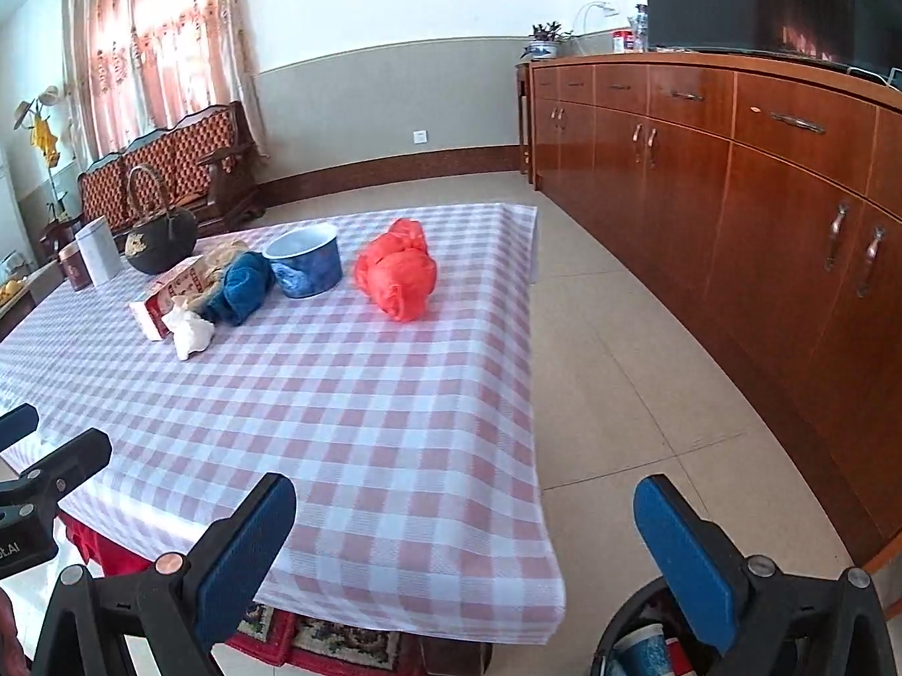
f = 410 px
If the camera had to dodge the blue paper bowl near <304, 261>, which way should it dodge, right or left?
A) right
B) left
A)

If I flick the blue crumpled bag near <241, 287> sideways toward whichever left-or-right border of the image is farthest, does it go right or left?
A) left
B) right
B)

